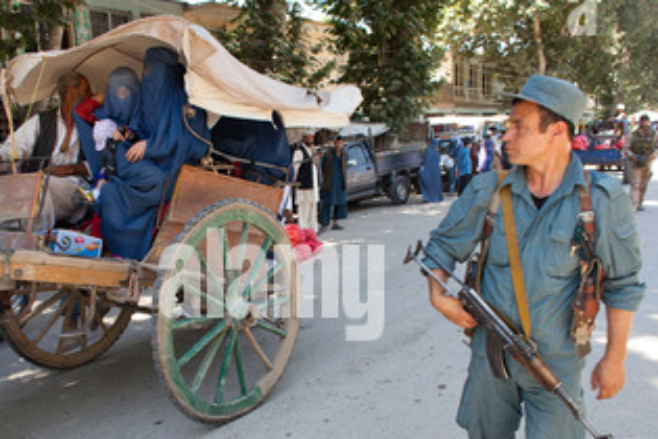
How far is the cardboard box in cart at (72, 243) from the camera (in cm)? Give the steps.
Opposite edges: (48, 240), (102, 246)
Real size ~ 32.2 cm
Size in the image = sqrt((102 - 48)**2 + (246 - 240)**2) = 54 px
Focal length ~ 630 px
Depth = focal length * real size / size in the image = 630 * 32.2 / 54 = 375.7 cm
